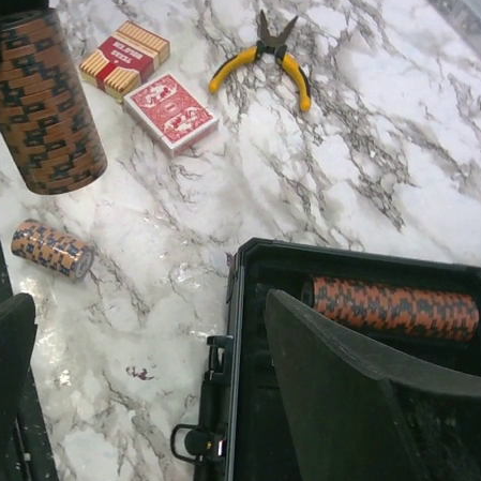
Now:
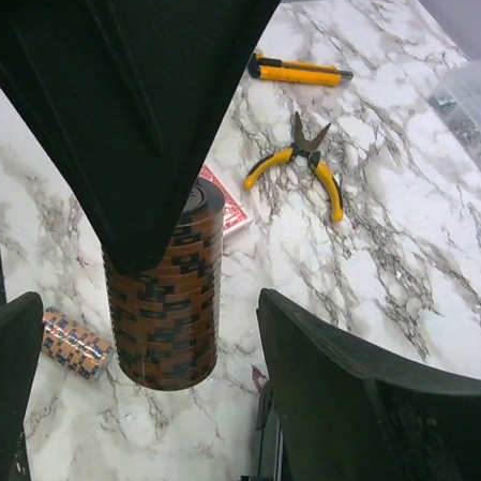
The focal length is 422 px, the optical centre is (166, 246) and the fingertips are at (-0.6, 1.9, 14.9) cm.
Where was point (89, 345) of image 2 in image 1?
[66, 245]
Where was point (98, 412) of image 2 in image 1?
[84, 308]
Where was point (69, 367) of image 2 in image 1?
[51, 268]
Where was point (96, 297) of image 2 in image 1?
[76, 209]
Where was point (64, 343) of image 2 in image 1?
[43, 246]
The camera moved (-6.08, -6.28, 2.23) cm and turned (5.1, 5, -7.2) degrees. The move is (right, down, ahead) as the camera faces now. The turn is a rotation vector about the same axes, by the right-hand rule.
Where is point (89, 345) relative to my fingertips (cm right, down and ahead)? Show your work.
Same point in image 1: (66, 245)
Lens distortion: small
Corrected for the turn = (66, 245) rotated by (-5.1, -5, 7.2) degrees = (25, 268)
Shift in y = 268 - 345 = -77 px
Pixels from centre = 268 - 246 = 22 px
Depth = (focal length * move down - pixels from centre * move ahead) / shift = (422 * (-6.28) - 22 * 2.23) / (-77) = (-2650.16 - 49.06) / (-77) = -2699.22 / (-77) = 35.1 cm
Right of the camera = (x - centre x) * depth / focal length = (89 - 166) * 35.1 / 422 = -6.4 cm
Down from the camera = (y - centre y) * depth / focal length = (345 - 246) * 35.1 / 422 = 8.2 cm
Offset = (right, down, depth) - fingertips = (-6.4, 8.2, 35.1) - (-0.6, 1.9, 14.9) = (-5.8, 6.3, 20.2) cm
Is that point where the fingertips would close? no
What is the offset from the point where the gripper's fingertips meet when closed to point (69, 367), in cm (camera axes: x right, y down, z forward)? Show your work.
Same point in image 1: (51, 268)
Lens distortion: small
Corrected for the turn = (51, 268) rotated by (-5.1, -5, 7.2) degrees = (5, 289)
Shift in y = 289 - 367 = -78 px
Pixels from centre = 289 - 246 = 43 px
Depth = (focal length * move down - pixels from centre * move ahead) / shift = (422 * (-6.28) - 43 * 2.23) / (-78) = (-2650.16 - 95.89) / (-78) = -2746.05 / (-78) = 35.2 cm
Right of the camera = (x - centre x) * depth / focal length = (69 - 166) * 35.2 / 422 = -8.1 cm
Down from the camera = (y - centre y) * depth / focal length = (367 - 246) * 35.2 / 422 = 10.1 cm
Offset = (right, down, depth) - fingertips = (-8.1, 10.1, 35.2) - (-0.6, 1.9, 14.9) = (-7.5, 8.2, 20.3) cm
Is that point where the fingertips would close? no
